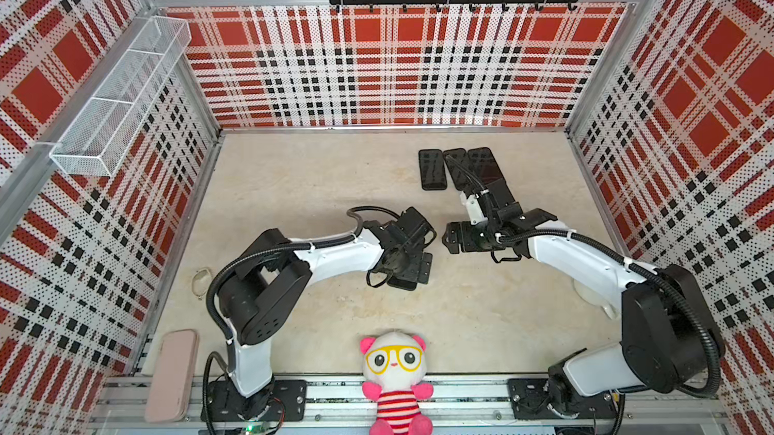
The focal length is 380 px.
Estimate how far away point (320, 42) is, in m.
1.039
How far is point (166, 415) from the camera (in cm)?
71.0
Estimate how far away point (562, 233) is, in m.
0.578
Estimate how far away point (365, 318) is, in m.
0.858
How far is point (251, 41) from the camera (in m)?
1.029
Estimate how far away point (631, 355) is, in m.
0.471
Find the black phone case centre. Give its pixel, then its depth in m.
(432, 161), 1.131 m
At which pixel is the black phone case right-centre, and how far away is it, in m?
(460, 165), 1.121 m
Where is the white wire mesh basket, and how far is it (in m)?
(95, 143), 0.693 m
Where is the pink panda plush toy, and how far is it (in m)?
(395, 361), 0.722 m
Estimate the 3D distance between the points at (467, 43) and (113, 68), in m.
0.842
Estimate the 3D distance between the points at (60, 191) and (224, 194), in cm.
42.4
